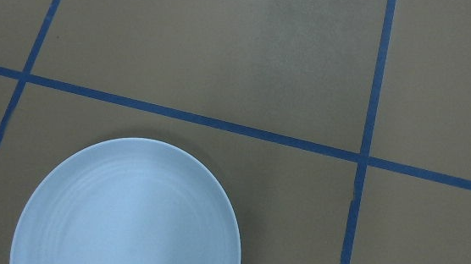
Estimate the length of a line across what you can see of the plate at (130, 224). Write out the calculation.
Actual span ≈ 22.4 cm
Edges: (19, 221), (235, 221)
Apparent span = 235 − 19 = 216 px
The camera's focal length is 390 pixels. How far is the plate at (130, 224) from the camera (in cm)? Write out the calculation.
Depth = focal length × actual span ÷ apparent span = 390 × 22.4 ÷ 216 = 40.4 cm
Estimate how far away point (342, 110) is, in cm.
44.4
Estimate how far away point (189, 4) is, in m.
0.483
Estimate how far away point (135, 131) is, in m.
0.445
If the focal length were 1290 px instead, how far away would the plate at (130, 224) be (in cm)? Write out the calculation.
Depth = focal length × actual span ÷ apparent span = 1290 × 22.4 ÷ 216 = 133.8 cm
